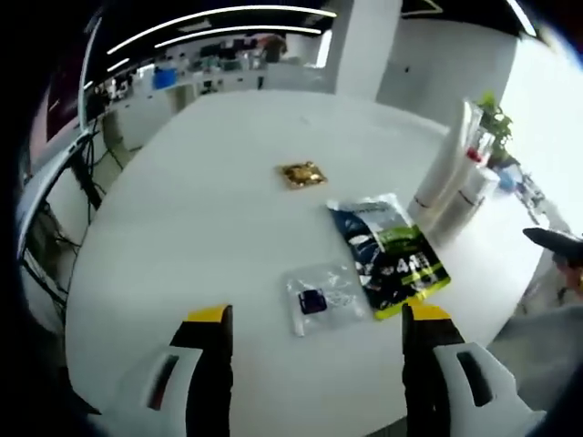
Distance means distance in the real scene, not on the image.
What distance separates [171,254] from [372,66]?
9.852 feet

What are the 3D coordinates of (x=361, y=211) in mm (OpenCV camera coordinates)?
(67, -16, 247)

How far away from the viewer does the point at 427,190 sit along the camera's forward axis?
0.708 ft

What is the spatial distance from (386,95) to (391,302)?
3.400 meters

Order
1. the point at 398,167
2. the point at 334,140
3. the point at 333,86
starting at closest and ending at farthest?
the point at 398,167 < the point at 334,140 < the point at 333,86

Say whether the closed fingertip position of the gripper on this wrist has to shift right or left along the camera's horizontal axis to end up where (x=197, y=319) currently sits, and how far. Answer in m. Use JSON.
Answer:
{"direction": "left", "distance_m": 0.058}

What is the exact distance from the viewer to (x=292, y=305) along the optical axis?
0.518 feet

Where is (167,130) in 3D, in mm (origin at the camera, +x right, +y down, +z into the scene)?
(-406, -265, 388)

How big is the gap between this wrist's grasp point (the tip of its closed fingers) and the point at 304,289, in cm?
4.6

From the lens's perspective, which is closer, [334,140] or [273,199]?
[273,199]

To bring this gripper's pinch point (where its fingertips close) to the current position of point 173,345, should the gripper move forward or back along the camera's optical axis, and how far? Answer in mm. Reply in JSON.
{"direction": "back", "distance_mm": 67}

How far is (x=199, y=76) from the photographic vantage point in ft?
5.282

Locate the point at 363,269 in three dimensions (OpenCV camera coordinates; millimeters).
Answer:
(55, 46, 189)

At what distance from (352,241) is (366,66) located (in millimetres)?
2856

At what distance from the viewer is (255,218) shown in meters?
0.218

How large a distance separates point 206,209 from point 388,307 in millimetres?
234

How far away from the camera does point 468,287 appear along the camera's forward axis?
0.611 ft

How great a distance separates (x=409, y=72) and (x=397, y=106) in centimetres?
64.6

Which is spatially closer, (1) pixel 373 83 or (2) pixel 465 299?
(2) pixel 465 299

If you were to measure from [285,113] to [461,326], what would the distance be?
63.0 centimetres

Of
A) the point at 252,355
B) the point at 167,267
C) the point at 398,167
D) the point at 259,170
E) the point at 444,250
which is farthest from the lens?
the point at 398,167

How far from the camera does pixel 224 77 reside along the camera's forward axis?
60.08 inches

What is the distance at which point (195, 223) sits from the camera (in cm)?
20.0

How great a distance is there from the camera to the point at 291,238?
20.7 cm

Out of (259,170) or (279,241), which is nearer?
(279,241)

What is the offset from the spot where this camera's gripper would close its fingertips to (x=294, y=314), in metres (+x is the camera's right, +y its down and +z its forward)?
(-0.011, 0.027, 0.028)

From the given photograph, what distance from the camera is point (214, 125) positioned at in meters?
0.410
